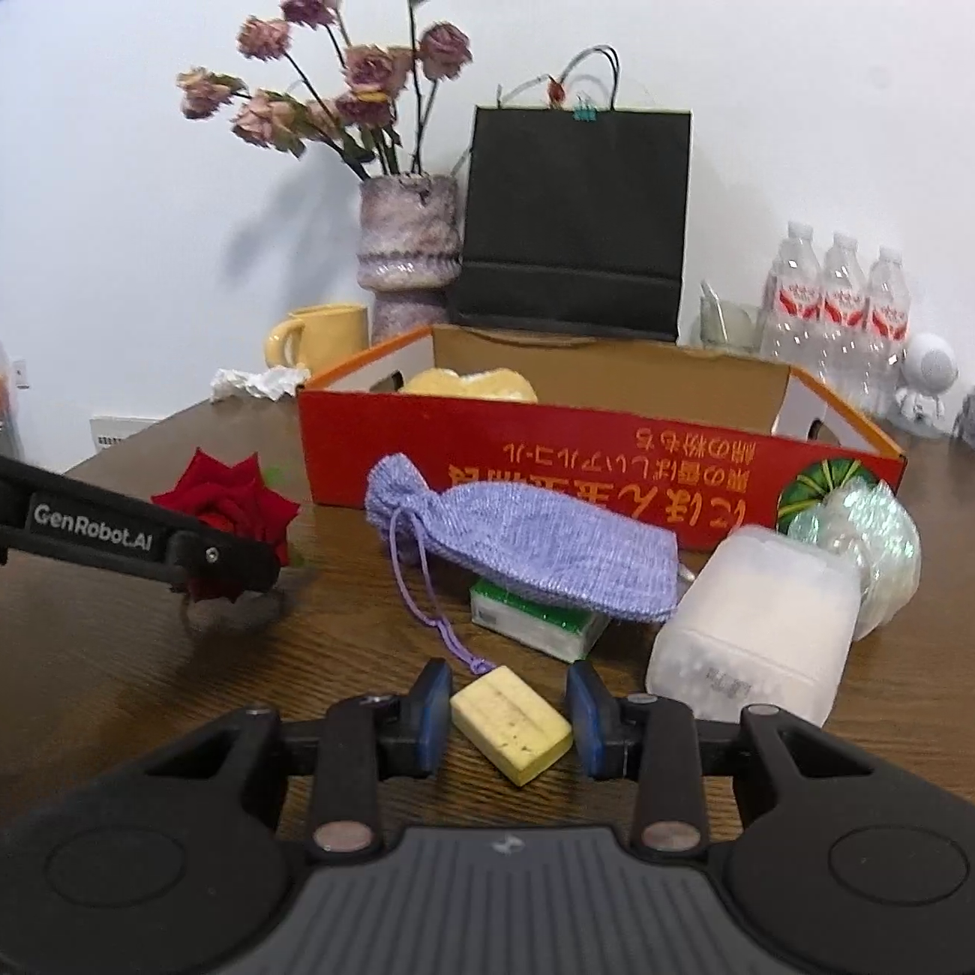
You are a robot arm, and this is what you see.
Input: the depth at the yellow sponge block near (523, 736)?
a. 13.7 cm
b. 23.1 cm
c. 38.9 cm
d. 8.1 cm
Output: a. 13.7 cm
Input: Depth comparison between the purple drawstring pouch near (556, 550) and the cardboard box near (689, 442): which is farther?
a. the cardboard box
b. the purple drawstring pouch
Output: a. the cardboard box
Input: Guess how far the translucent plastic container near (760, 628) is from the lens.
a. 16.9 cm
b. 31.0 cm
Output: a. 16.9 cm
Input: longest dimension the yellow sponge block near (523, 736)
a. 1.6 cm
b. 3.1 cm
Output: b. 3.1 cm
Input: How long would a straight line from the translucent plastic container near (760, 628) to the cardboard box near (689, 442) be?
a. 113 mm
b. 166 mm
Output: a. 113 mm
